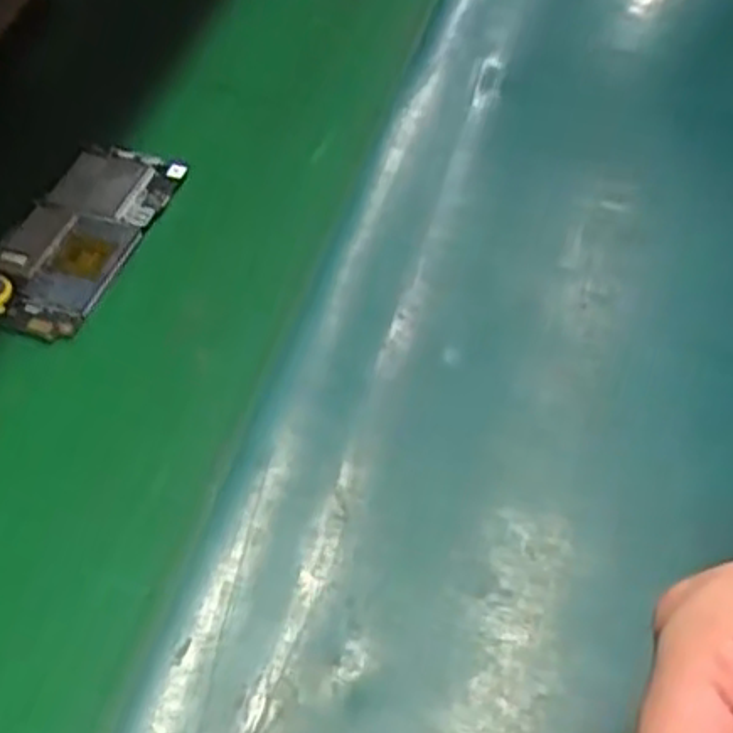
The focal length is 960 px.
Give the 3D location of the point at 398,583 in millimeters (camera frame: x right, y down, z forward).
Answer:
(11, 75, 327)

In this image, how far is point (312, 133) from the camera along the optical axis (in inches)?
20.33

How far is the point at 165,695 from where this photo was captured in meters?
0.29

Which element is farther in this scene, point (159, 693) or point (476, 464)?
point (476, 464)

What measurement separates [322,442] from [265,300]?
8.2cm

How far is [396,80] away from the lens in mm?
528

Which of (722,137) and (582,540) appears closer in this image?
(582,540)

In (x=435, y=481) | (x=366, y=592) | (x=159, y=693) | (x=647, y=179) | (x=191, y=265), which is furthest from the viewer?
(x=647, y=179)

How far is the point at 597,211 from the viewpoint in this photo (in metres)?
0.47

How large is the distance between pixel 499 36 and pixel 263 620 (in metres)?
0.37

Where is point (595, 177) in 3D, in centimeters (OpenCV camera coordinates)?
(10.6, -8.6, 48.0)

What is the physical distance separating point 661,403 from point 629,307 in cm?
5.0

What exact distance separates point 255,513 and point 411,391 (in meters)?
0.08

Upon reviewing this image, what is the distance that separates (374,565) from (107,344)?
0.16 meters

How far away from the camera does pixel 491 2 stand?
1.884 feet

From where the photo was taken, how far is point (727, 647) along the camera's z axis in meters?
0.22

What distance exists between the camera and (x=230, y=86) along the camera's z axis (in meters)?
0.54

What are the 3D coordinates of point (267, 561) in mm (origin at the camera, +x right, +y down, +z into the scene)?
(-34, 67, 325)

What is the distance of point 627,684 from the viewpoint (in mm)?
308

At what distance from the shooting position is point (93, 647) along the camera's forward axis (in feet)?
1.00

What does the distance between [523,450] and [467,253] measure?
109 millimetres

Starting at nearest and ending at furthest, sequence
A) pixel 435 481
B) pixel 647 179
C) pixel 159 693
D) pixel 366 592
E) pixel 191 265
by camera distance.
pixel 159 693 → pixel 366 592 → pixel 435 481 → pixel 191 265 → pixel 647 179

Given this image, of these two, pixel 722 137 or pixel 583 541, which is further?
pixel 722 137
